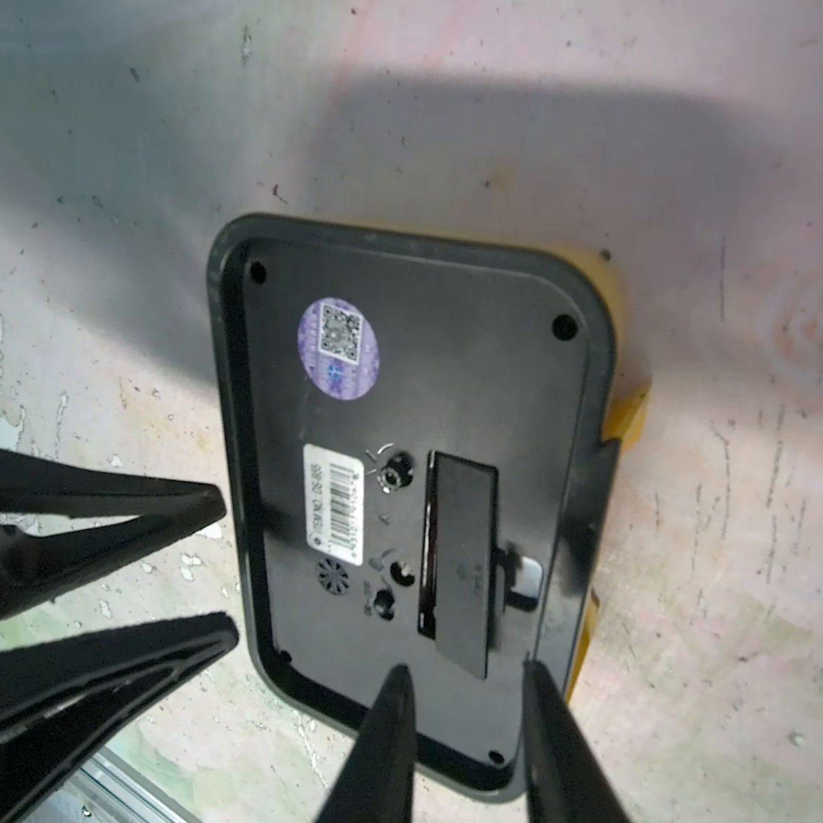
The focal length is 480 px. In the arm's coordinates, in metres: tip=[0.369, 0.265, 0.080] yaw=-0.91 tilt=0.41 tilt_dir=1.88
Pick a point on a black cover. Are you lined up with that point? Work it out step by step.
Black cover: at (457, 552)
Where the gripper would land: (505, 583)
Offset right in the image ≈ -0.014 m
Offset up in the image ≈ 0.005 m
Image right, in the arm's axes = (cos(yaw), sin(yaw)) = (cos(-0.91), sin(-0.91)) = (0.614, -0.790)
Image up, in the arm's axes = (-sin(yaw), cos(yaw)) = (0.790, 0.614)
Move = offset right * image right + offset up * image up = -0.014 * (0.614, -0.790) + 0.005 * (0.790, 0.614) = (-0.005, 0.014) m
Goal = tip + move = (0.369, 0.265) + (-0.005, 0.014) = (0.364, 0.279) m
Distance to move = sqrt((-0.005)^2 + 0.014^2) = 0.015 m
Lined up (within 0.02 m)? 0.015 < 0.02, so yes
